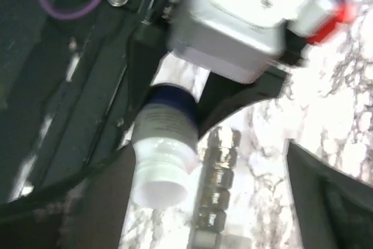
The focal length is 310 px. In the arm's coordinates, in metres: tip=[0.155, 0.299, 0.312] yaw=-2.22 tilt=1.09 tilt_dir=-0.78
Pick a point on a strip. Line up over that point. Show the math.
Strip: pixel (213, 196)
Spot straight below the gripper: (191, 158)
Gap right in the image ≈ 0.062 m
Gap up in the image ≈ -0.039 m
Image right, in the arm's axes = (cos(yaw), sin(yaw)) = (cos(-2.22), sin(-2.22)) = (-0.605, -0.797)
Image up, in the arm's axes = (-sin(yaw), cos(yaw)) = (0.797, -0.605)
Move = gap right × image right + gap up × image up = 0.062 × (-0.605, -0.797) + (-0.039) × (0.797, -0.605) = (-0.069, -0.026) m
Goal = tip + move = (0.155, 0.299) + (-0.069, -0.026) = (0.086, 0.273) m
Length of the move = √((-0.069)² + (-0.026)²) = 0.074 m
Lined up already (within 0.02 m)? 0.074 ≥ 0.02, so no
